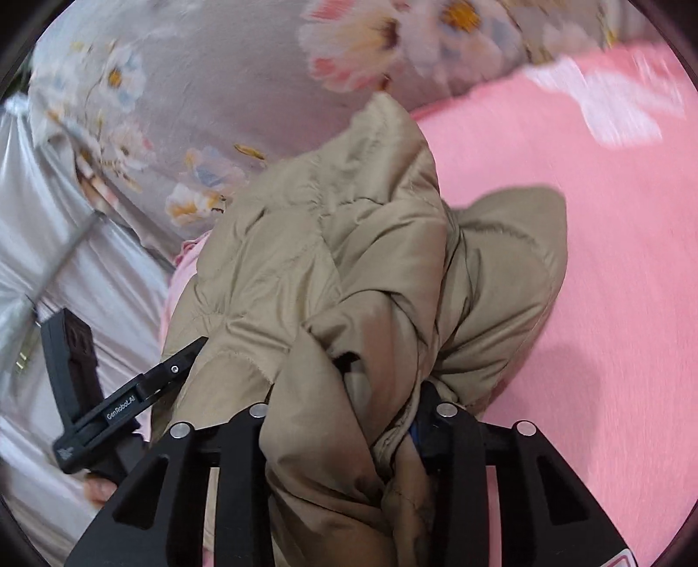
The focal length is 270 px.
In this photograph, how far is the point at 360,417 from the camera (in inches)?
2.84

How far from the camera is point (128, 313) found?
1.784ft

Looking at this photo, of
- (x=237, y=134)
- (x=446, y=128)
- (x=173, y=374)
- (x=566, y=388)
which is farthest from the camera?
(x=237, y=134)

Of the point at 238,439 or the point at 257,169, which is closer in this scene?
the point at 238,439

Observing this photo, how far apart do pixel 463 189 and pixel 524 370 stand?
0.633 feet

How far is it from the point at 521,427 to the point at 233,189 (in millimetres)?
681

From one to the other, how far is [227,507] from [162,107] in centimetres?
63.4

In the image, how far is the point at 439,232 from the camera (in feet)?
0.328

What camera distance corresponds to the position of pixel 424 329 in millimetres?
88

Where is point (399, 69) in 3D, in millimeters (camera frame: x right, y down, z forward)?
(78, -353, 314)

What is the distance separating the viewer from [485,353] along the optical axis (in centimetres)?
10.5

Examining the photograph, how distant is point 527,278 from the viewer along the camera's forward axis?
101 millimetres

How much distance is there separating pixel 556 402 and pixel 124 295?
0.843 m

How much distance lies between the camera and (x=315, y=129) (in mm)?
433

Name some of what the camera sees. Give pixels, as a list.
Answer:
- jacket (349, 262)

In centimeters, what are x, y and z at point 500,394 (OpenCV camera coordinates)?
(8.3, 5.6, 12.6)

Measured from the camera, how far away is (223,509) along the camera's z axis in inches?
1.52

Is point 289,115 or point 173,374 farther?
point 289,115
